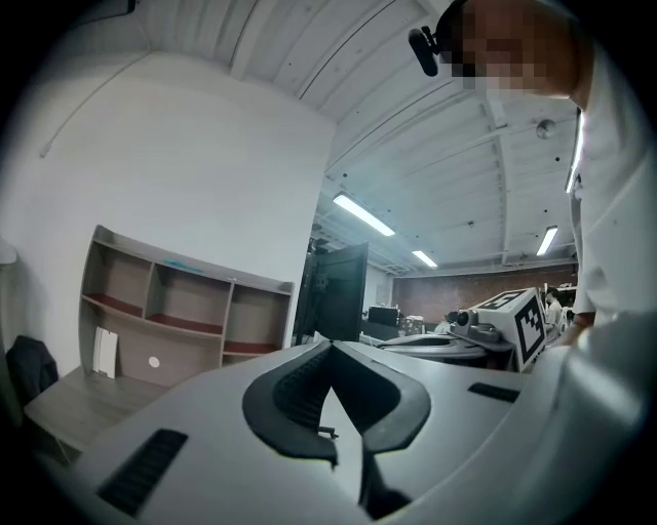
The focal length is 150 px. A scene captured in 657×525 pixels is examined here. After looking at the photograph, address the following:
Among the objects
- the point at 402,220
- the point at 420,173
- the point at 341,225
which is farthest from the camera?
the point at 341,225

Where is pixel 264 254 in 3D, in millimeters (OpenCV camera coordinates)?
(-323, -39, 750)

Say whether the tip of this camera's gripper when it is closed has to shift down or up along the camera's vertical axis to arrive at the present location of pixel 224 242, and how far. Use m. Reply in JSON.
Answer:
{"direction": "up", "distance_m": 0.147}

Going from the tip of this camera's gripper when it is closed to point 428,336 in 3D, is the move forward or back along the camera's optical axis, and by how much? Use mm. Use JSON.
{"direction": "forward", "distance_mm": 61}

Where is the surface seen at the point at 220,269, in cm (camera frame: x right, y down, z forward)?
(-48.4, 3.1, 61.2)

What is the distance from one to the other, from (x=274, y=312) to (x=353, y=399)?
29.38 inches

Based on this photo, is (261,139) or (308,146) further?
(308,146)

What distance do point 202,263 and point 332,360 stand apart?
0.729m

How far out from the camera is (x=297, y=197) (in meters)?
0.896

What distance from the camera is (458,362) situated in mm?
95

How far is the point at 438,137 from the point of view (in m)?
1.105

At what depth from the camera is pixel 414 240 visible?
10.762 ft

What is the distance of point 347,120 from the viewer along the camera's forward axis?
1.197 meters

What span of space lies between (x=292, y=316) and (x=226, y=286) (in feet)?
1.199

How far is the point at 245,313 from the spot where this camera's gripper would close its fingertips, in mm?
701

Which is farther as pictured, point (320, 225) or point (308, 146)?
point (320, 225)

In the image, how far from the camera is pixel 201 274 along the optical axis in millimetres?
478

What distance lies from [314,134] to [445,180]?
1718 millimetres

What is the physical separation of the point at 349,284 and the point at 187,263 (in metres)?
0.935

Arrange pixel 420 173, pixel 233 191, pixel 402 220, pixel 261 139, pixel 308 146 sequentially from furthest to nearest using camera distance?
pixel 402 220 → pixel 420 173 → pixel 308 146 → pixel 261 139 → pixel 233 191

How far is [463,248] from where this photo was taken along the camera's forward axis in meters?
3.043

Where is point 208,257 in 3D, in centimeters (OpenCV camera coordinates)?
(-53.6, -2.0, 59.5)

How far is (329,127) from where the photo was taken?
1.157 meters

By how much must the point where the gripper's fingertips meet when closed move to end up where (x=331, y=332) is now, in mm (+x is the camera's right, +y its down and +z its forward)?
(14, 465, 964)

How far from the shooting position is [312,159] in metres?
0.998

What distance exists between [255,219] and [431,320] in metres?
4.903

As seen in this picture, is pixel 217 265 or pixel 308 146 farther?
pixel 308 146
